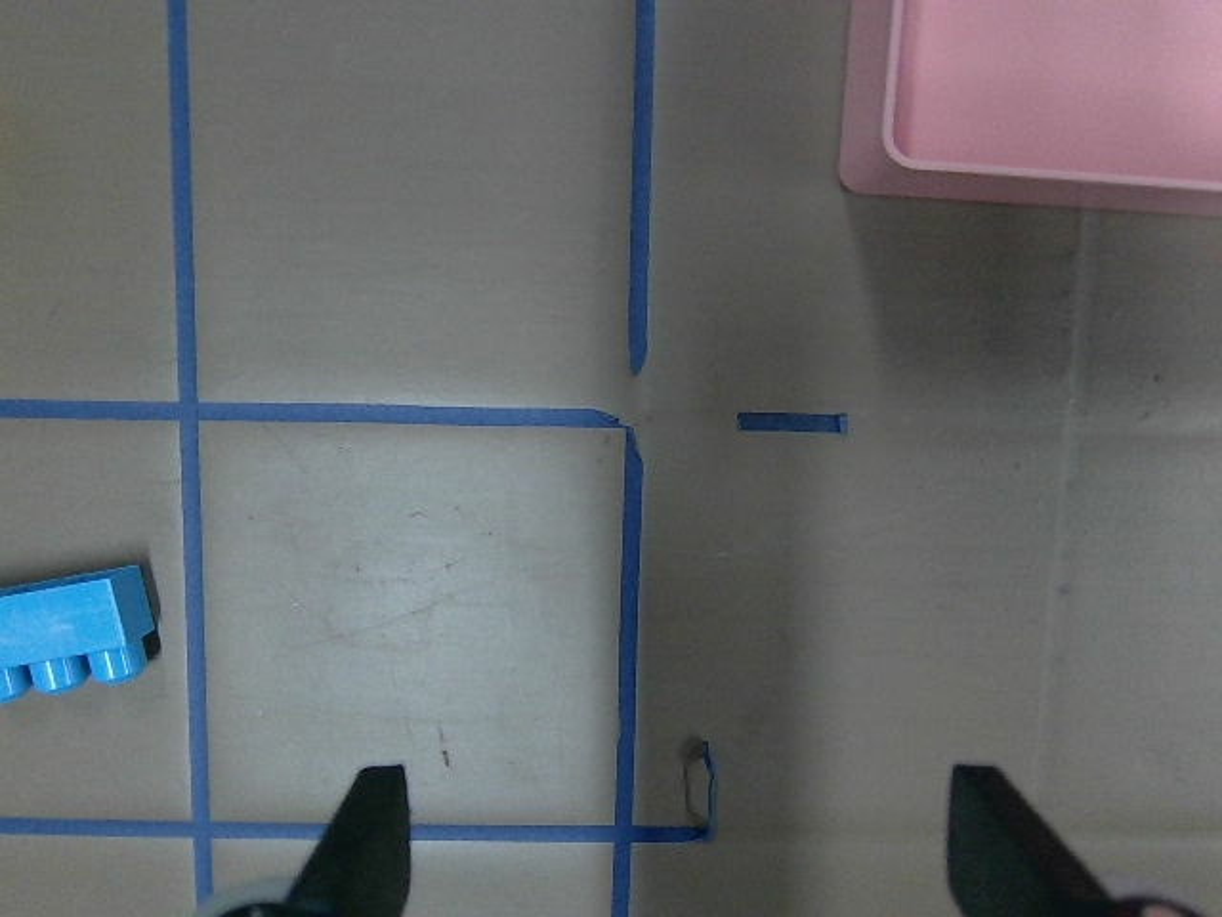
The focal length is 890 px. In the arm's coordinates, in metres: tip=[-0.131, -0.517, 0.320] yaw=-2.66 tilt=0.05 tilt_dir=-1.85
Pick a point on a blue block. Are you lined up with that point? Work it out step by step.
Blue block: pixel (71, 633)
Where the gripper would land: (622, 521)
Gap right in the image: about -0.288 m
Gap up in the image: about -0.047 m
Image right, in the arm's axes = (cos(yaw), sin(yaw)) = (cos(-2.66), sin(-2.66)) = (-0.886, -0.463)
Image up, in the arm's axes = (-sin(yaw), cos(yaw)) = (0.463, -0.886)
Move = gap right * image right + gap up * image up = -0.288 * (-0.886, -0.463) + (-0.047) * (0.463, -0.886) = (0.233, 0.175) m
Target = tip + move = (-0.131, -0.517) + (0.233, 0.175) = (0.102, -0.342) m
Distance to move = sqrt(0.233^2 + 0.175^2) = 0.291 m
Lined up (within 0.02 m)? 0.291 >= 0.02, so no
